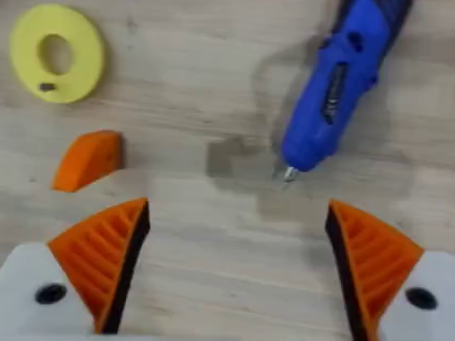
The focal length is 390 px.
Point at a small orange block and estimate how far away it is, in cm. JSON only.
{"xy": [93, 159], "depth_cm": 33.9}
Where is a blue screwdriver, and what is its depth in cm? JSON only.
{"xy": [353, 52], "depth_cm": 31.2}
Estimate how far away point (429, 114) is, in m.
0.354
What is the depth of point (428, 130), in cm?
35.7
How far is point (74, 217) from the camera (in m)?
0.419
